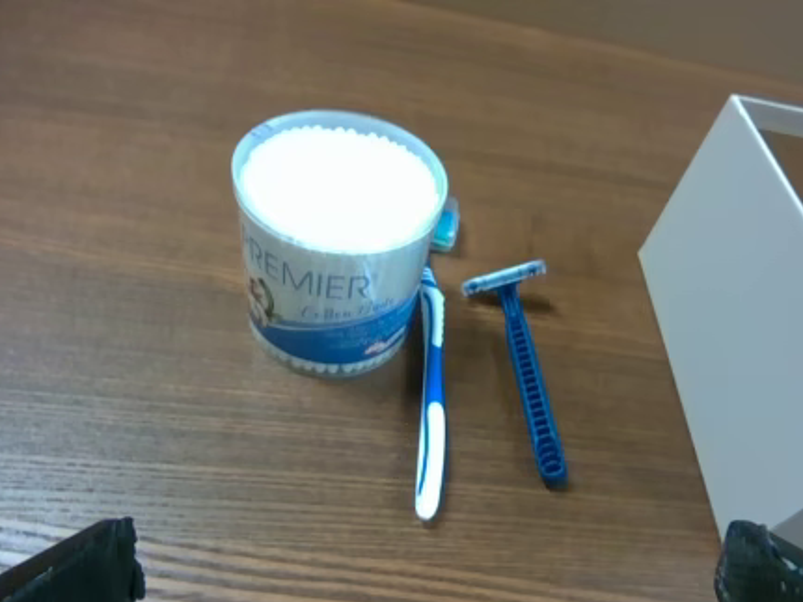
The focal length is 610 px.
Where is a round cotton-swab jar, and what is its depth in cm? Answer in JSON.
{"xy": [338, 177], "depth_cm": 22.4}
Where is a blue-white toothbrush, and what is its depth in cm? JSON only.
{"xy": [433, 435], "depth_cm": 23.8}
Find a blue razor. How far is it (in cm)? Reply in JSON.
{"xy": [502, 280], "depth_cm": 29.8}
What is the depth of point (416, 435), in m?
0.252
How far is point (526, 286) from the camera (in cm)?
32.3
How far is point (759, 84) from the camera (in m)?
0.564
